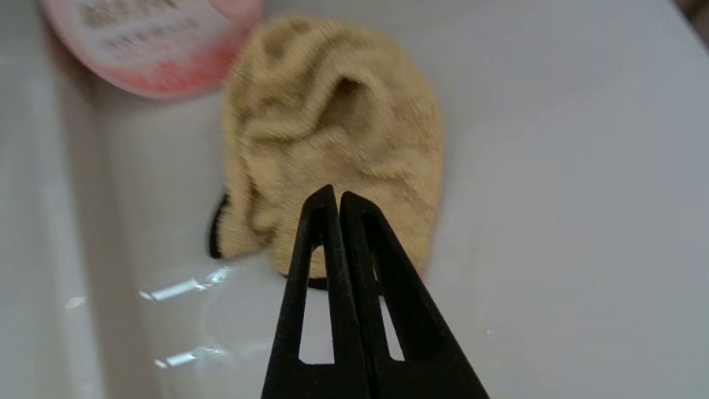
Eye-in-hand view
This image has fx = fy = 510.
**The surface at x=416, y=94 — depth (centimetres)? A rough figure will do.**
26 centimetres

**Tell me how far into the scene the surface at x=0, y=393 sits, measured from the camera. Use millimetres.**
280 millimetres

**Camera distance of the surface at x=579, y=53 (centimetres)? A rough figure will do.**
33 centimetres

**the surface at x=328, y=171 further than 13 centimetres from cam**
Yes

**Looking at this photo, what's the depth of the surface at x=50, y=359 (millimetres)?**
275 millimetres

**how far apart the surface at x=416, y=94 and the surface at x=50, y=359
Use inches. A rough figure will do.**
10 inches

